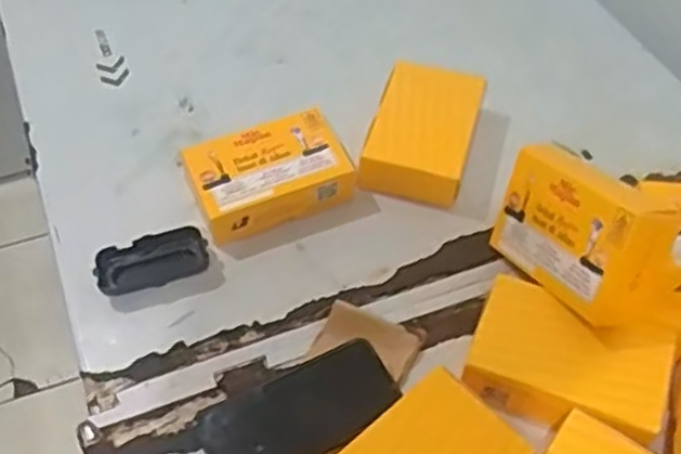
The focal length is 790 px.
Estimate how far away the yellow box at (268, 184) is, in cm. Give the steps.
Opposite edges: (195, 199), (344, 146)
Physical size ≈ 16.8 cm
Apparent size = √((344 − 195)² + (199 − 146)²) = 158 px
Depth = focal length × physical size ÷ apparent size = 790 × 16.8 ÷ 158 = 84.0 cm
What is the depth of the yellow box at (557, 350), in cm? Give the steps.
Opposite edges: (475, 331), (668, 404)
Physical size ≈ 17.9 cm
Apparent size = √((668 − 475)² + (404 − 331)²) = 206 px
Depth = focal length × physical size ÷ apparent size = 790 × 17.9 ÷ 206 = 68.6 cm
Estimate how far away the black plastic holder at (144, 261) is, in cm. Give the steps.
Opposite edges: (94, 277), (208, 241)
Physical size ≈ 12.1 cm
Apparent size = √((208 − 94)² + (277 − 241)²) = 120 px
Depth = focal length × physical size ÷ apparent size = 790 × 12.1 ÷ 120 = 79.7 cm
